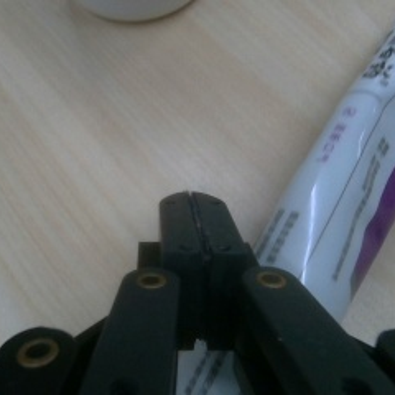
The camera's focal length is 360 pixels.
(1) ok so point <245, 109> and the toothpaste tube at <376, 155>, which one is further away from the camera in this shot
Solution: Point <245, 109> is the more distant one.
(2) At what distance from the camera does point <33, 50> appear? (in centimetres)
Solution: Point <33, 50> sits about 14.8 cm away.
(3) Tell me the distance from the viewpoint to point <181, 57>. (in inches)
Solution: Looks like 5.9 in.
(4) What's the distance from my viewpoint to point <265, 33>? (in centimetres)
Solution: About 15.5 cm.
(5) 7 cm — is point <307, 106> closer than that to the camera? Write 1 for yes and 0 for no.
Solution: 0
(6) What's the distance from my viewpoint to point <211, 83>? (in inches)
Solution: About 5.7 in.
